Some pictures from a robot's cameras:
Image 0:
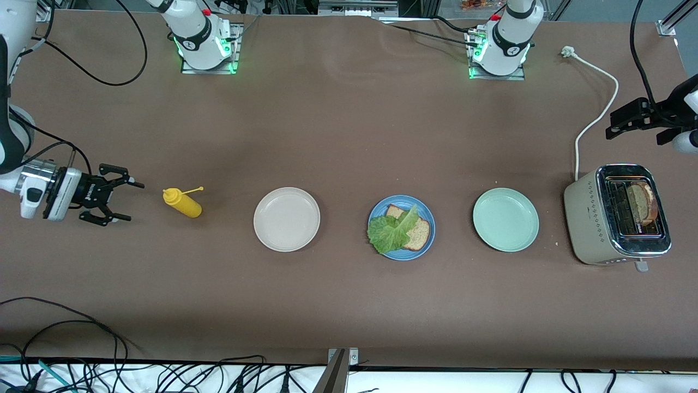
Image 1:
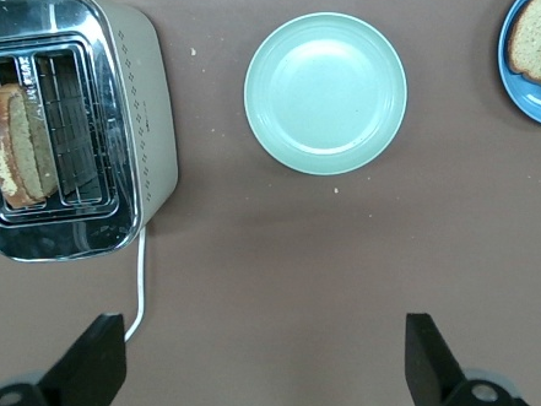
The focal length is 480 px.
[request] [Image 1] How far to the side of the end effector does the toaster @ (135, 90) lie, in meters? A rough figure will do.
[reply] 0.15 left
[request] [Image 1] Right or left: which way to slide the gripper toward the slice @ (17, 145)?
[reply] left
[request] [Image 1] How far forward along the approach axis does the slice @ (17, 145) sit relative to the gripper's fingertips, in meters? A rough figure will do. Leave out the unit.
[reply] 0.23
